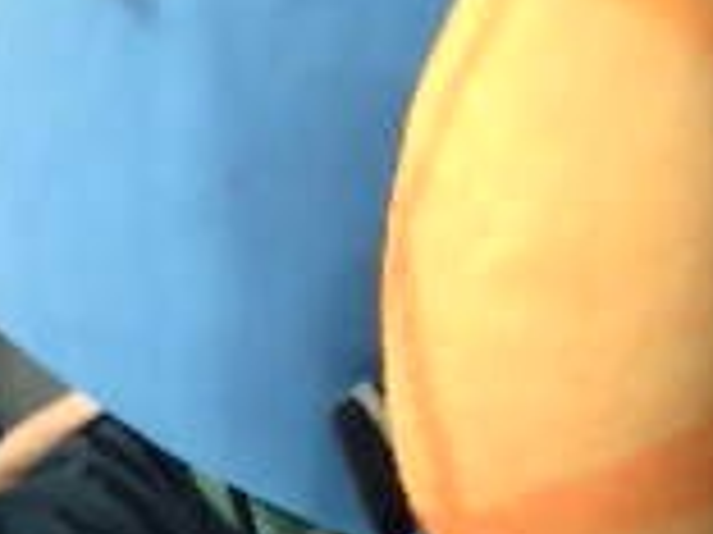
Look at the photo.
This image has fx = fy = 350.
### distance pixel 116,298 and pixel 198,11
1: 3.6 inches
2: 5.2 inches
1: 3.6 inches

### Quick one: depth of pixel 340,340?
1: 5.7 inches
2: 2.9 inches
2: 2.9 inches

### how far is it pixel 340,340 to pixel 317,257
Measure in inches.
0.7 inches

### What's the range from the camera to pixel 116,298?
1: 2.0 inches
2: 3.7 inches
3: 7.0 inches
2: 3.7 inches

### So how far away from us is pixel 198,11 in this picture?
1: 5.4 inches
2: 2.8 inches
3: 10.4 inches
2: 2.8 inches

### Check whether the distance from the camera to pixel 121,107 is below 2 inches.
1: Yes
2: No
2: No

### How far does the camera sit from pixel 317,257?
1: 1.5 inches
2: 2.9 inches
2: 2.9 inches

